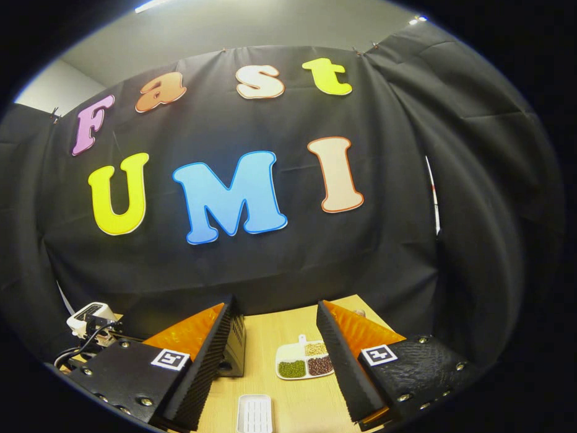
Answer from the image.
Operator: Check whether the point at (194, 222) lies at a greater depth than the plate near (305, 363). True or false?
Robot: True.
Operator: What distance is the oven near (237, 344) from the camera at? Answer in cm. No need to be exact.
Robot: 38 cm.
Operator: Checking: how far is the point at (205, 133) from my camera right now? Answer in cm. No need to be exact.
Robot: 60 cm.
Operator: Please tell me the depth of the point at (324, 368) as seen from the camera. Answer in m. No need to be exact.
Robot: 0.34 m.
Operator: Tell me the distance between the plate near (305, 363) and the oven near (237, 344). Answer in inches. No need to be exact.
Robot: 7 in.
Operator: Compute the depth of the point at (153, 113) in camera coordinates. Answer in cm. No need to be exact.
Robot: 54 cm.
